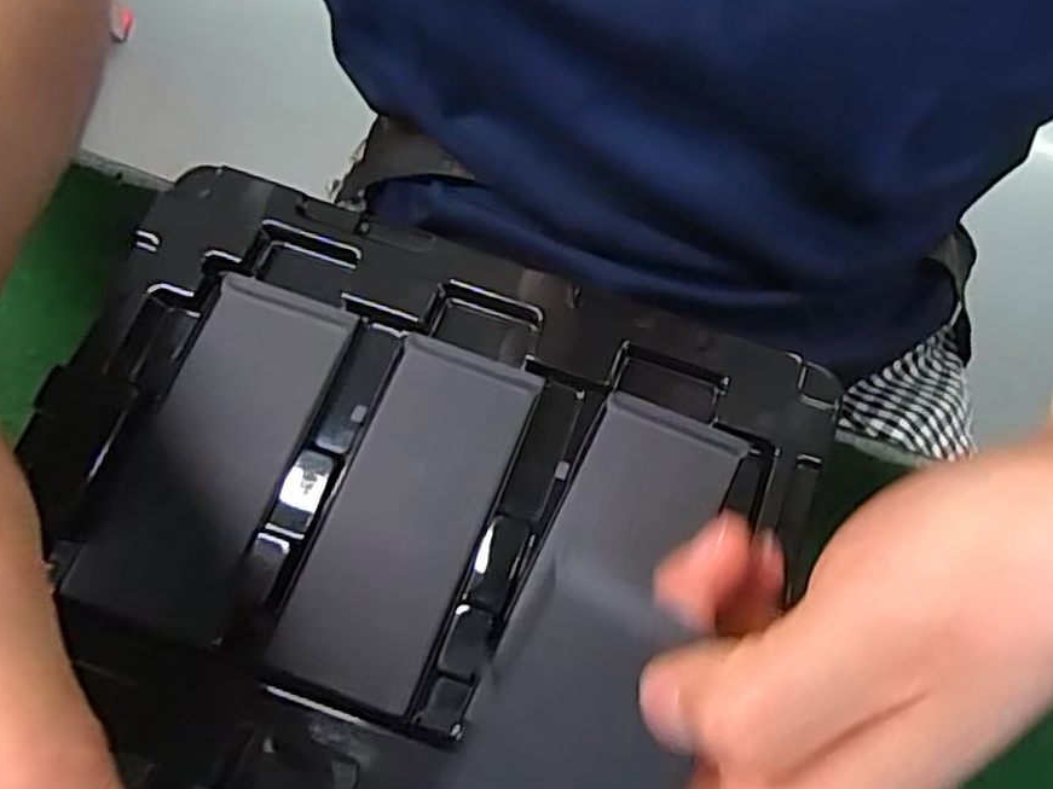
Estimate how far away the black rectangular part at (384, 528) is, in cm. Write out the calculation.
Edges: (471, 353), (330, 695)
Actual size ≈ 10.5 cm
Size in pixels = √((471 - 330)² + (695 - 353)²) = 370 px
Focal length ≈ 840 px
Distance from the camera = focal length · actual size / size in pixels = 840 · 10.5 / 370 = 23.8 cm
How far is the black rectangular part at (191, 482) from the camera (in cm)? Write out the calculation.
Edges: (276, 288), (133, 625)
Actual size ≈ 10.5 cm
Size in pixels = √((276 - 133)² + (625 - 288)²) = 366 px
Distance from the camera = focal length · actual size / size in pixels = 840 · 10.5 / 366 = 24.1 cm
